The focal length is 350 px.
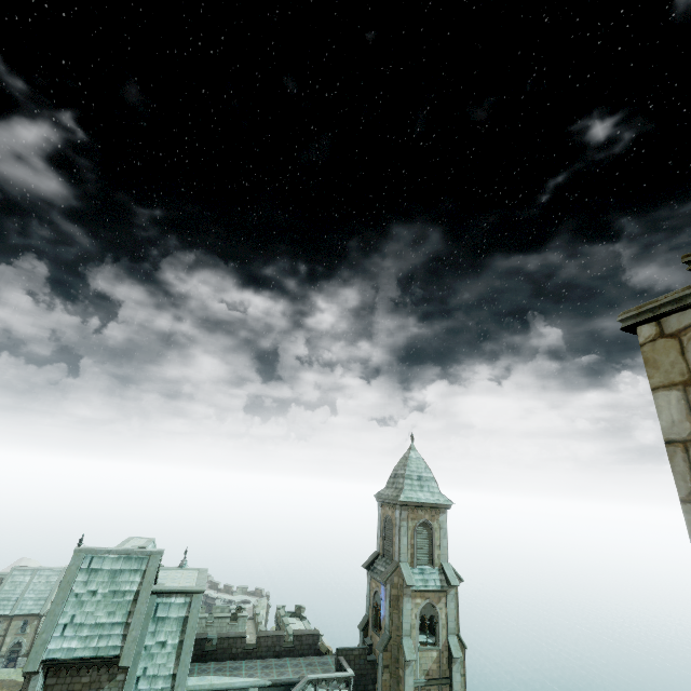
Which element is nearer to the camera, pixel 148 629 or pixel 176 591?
pixel 148 629

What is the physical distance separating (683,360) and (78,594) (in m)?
32.3

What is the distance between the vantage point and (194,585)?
2620 centimetres

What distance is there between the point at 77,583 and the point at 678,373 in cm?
3239

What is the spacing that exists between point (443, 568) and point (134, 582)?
2421cm

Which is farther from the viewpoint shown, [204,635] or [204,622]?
[204,622]

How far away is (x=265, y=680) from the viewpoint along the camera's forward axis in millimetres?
25766

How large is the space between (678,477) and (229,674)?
3593 centimetres

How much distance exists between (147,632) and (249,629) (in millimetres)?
42553

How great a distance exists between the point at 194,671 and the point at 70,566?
12671 millimetres

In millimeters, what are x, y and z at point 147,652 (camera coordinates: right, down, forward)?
(-12956, 20087, 22594)

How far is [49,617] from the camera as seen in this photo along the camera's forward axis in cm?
2114

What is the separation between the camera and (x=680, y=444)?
2234 mm

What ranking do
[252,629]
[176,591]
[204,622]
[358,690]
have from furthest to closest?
[252,629] → [204,622] → [358,690] → [176,591]

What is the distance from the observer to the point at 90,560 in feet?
77.6

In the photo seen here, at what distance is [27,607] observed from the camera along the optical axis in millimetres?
60844

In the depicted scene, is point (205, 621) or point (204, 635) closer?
point (204, 635)

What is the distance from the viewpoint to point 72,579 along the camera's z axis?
2267 centimetres

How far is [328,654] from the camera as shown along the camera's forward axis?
3047 cm

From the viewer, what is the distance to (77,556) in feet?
77.2

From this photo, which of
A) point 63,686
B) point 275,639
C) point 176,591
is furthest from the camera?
point 275,639

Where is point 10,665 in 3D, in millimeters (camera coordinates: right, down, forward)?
(-56369, 53827, 58094)

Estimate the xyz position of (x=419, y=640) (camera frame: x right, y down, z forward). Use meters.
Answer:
(6.47, 25.84, 30.23)
